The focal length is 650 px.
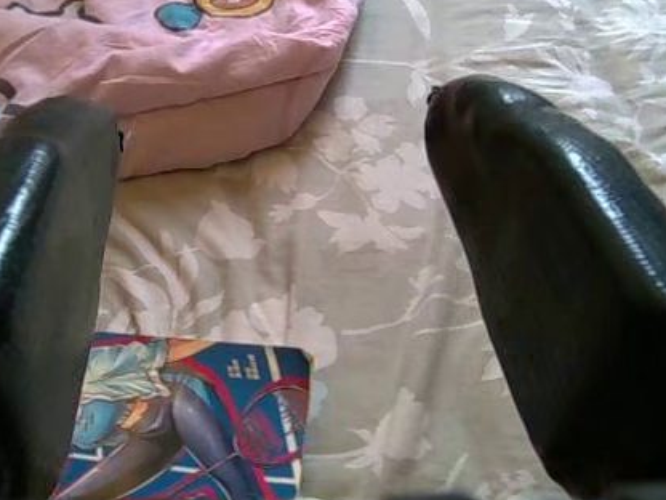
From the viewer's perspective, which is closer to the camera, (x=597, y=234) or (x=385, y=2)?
(x=597, y=234)

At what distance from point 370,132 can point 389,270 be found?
12.8 centimetres

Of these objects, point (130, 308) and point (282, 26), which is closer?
point (130, 308)

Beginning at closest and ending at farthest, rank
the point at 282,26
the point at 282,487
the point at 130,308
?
the point at 282,487 → the point at 130,308 → the point at 282,26

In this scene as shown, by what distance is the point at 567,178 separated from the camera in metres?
0.067

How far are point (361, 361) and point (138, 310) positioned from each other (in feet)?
0.487

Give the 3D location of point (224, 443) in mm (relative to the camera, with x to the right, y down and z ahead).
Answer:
(-61, 108, 362)

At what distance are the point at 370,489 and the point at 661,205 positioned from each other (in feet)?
1.069

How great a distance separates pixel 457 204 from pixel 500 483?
31.6cm

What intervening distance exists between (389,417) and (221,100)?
0.250 metres

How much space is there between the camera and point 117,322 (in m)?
0.414

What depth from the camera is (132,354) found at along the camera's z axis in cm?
39.0

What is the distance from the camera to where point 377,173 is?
1.605 ft

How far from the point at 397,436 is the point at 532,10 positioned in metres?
0.421

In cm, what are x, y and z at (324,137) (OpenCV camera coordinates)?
(-0.8, -8.9, 50.8)

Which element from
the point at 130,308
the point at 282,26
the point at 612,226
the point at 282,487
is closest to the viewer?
the point at 612,226

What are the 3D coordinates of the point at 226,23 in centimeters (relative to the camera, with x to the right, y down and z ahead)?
(-9.6, -20.4, 56.6)

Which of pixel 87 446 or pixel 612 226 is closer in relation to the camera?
pixel 612 226

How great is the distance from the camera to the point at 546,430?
7.8 centimetres

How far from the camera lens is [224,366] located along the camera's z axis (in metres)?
0.383

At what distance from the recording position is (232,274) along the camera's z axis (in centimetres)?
43.9

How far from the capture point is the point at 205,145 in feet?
1.566

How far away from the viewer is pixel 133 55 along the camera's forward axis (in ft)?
1.473
